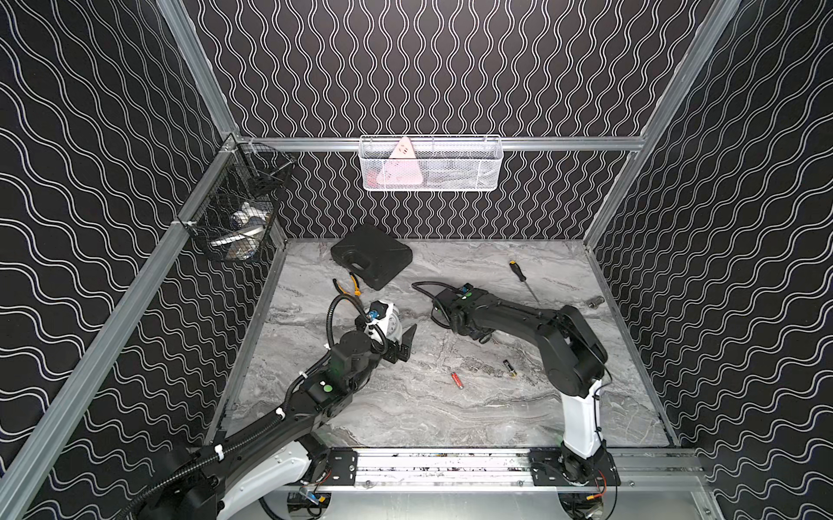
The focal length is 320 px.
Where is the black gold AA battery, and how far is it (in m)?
(513, 372), 0.901 m
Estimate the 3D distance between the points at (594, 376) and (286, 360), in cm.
78.6
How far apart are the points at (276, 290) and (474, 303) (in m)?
0.719
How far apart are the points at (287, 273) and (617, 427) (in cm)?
109.3
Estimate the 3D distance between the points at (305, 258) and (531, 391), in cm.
86.5
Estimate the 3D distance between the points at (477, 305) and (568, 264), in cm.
64.7
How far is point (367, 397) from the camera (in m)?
0.870
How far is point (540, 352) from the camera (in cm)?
53.7
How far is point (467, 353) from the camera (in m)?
0.950
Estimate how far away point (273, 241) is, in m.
1.234
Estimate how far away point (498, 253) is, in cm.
118.9
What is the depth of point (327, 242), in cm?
122.9
